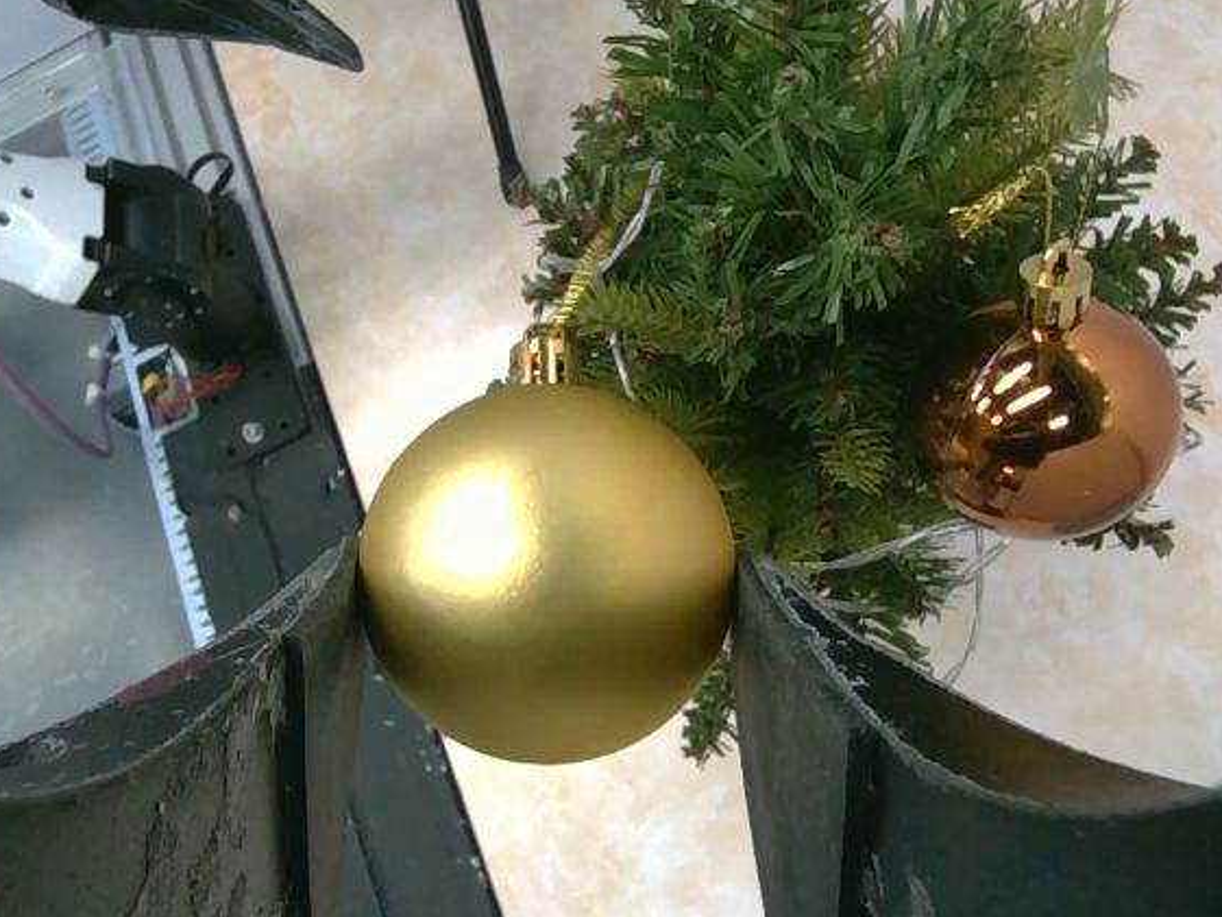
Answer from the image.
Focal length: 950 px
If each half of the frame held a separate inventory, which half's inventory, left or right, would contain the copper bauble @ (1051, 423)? right
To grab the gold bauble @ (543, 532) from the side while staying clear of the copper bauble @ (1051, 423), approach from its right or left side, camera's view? left
